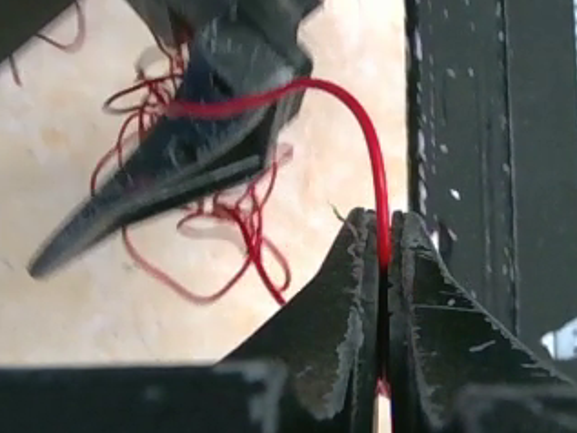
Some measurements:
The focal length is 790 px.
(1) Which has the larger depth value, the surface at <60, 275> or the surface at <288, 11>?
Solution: the surface at <60, 275>
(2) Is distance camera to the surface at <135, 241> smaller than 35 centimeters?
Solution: no
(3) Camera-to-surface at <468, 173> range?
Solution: 49.8 centimeters
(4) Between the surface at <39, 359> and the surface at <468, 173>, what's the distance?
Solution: 27.3 centimeters
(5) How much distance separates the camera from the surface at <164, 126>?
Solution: 21.4 centimeters
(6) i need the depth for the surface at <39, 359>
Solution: 45.3 centimeters
